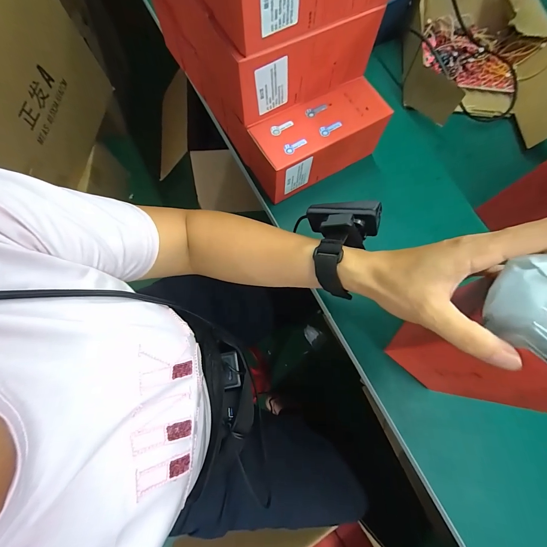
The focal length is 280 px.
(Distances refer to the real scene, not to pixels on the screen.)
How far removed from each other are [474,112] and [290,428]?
666 millimetres

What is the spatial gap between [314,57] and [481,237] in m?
0.28

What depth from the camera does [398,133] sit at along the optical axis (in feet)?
1.53

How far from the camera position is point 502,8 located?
0.46 meters

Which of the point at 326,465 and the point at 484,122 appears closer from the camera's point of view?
the point at 484,122

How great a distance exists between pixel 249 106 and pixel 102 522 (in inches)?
15.73

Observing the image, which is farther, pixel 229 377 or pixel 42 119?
pixel 42 119

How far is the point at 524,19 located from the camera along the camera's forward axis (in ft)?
1.40

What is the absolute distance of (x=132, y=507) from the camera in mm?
187

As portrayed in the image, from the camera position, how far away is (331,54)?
33.4cm

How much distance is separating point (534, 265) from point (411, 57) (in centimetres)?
43.0

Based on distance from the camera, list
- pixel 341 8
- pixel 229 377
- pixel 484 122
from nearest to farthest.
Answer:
pixel 341 8, pixel 229 377, pixel 484 122

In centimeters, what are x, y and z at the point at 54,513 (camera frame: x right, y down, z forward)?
(-12.4, 13.7, 16.1)

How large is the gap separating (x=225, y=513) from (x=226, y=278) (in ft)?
1.31

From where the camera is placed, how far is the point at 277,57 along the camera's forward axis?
30.3 cm

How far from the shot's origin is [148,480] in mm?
203

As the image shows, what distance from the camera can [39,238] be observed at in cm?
19.4

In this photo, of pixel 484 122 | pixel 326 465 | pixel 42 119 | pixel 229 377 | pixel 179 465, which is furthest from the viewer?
pixel 42 119

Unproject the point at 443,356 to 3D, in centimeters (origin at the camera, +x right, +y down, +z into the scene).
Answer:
(15.2, 7.4, 25.4)

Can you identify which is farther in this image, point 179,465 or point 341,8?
point 341,8

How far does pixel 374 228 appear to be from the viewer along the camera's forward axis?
0.922ft

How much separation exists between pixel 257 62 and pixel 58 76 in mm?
699

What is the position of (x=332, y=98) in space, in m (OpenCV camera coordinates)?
(0.080, -0.235, 0.380)
